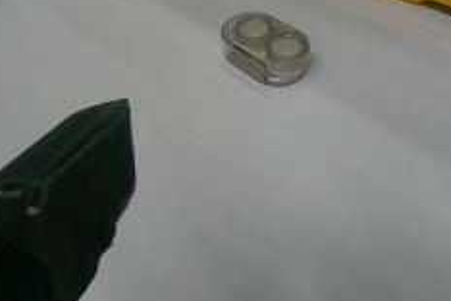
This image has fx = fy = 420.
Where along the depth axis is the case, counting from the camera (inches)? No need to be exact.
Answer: 11
